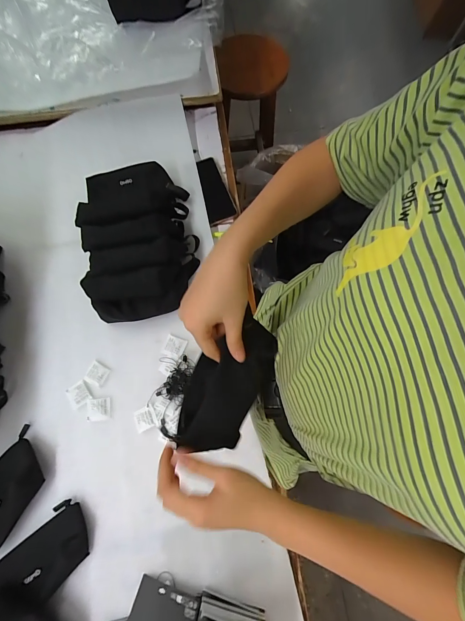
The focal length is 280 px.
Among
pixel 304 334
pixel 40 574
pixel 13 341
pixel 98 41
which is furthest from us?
pixel 98 41

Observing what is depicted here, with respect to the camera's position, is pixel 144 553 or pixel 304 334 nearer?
pixel 304 334

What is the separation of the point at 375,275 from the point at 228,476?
0.24 metres

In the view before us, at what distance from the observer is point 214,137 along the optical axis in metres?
0.67

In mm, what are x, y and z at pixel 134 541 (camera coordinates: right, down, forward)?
(-163, 385, 481)

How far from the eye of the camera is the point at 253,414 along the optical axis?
1.342 feet

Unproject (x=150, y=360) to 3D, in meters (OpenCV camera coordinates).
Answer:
(-0.160, 0.096, 0.555)

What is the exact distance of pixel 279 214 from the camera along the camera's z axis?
0.33 m

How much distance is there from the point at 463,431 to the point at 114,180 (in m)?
0.67

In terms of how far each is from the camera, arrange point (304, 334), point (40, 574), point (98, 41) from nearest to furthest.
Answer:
point (304, 334)
point (40, 574)
point (98, 41)

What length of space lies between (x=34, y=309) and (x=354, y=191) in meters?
0.61

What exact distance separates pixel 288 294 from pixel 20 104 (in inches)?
31.15

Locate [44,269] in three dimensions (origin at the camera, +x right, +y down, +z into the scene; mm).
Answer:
(-393, -86, 592)

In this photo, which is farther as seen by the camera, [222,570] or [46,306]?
[46,306]

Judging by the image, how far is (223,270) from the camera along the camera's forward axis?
0.933 ft

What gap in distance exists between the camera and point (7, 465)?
1.614ft

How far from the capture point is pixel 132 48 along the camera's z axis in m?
0.62

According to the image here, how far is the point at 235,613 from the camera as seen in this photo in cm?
43.4

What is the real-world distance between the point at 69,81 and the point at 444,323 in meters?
0.85

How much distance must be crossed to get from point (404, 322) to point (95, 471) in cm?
55.6

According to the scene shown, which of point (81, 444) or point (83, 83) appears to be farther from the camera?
point (83, 83)

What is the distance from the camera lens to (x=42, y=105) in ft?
2.18

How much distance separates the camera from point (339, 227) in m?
0.85
